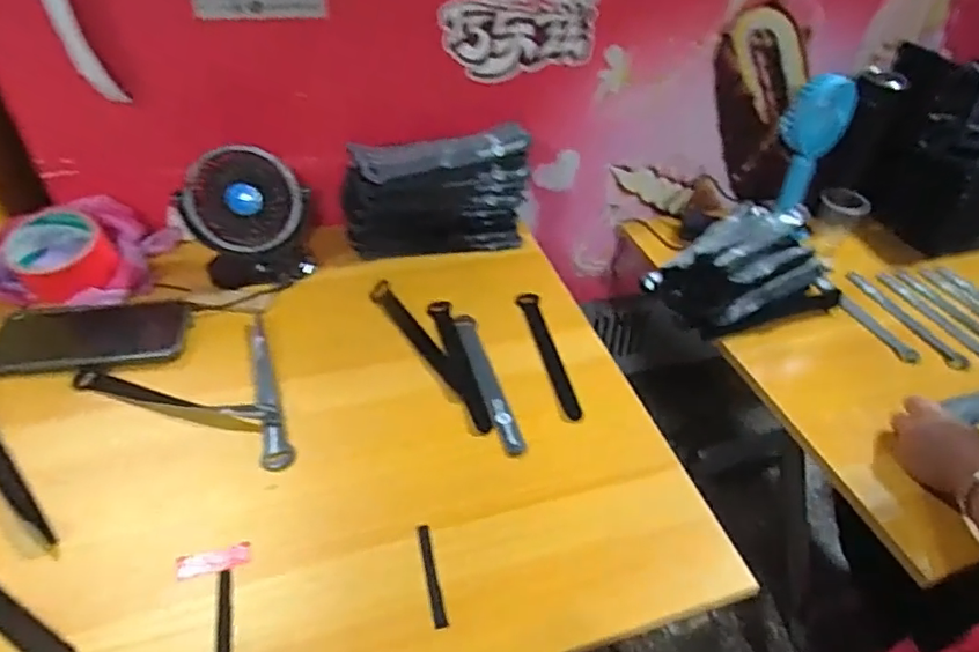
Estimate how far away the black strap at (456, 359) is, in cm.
65.0
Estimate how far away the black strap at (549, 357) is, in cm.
67.4
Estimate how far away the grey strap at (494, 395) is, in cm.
63.5
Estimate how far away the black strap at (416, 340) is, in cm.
66.7
